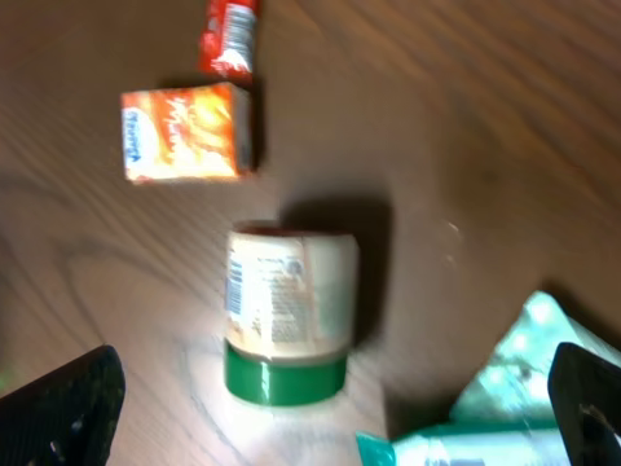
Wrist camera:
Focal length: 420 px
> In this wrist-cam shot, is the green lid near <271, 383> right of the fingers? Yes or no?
No
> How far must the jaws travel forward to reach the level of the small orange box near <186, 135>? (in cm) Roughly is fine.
That'd be 17 centimeters.
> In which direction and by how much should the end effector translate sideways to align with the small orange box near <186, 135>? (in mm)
Roughly 83 millimeters left for the small orange box near <186, 135>.
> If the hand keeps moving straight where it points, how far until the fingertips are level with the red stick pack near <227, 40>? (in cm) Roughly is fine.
20 centimeters from the fingertips.
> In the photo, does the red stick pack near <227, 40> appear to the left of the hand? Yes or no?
Yes
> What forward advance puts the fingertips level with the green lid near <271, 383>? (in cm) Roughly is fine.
The green lid near <271, 383>: 8 centimeters.
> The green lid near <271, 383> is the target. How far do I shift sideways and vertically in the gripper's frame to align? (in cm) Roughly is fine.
The in-plane displacement from the gripper axis to the green lid near <271, 383> amounts to 3 centimeters left and 8 centimeters down.
